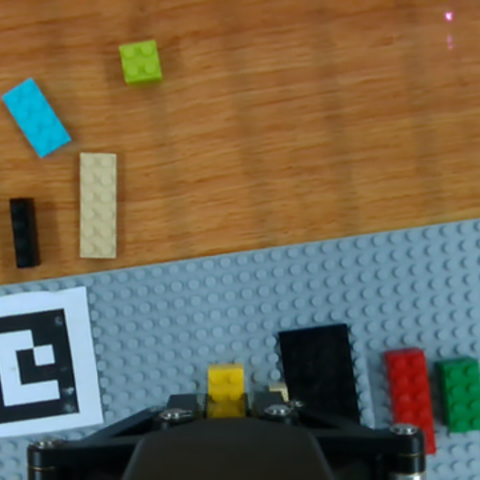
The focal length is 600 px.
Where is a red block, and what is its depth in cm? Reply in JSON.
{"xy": [404, 360], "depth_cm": 27.5}
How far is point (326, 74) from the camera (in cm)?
27.8
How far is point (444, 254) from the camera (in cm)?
28.3
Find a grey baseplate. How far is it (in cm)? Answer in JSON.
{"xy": [475, 288], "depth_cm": 28.4}
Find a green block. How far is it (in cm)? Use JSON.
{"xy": [458, 371], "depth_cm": 27.5}
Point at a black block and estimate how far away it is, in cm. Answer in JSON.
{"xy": [22, 206], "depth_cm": 27.1}
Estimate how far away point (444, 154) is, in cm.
28.1
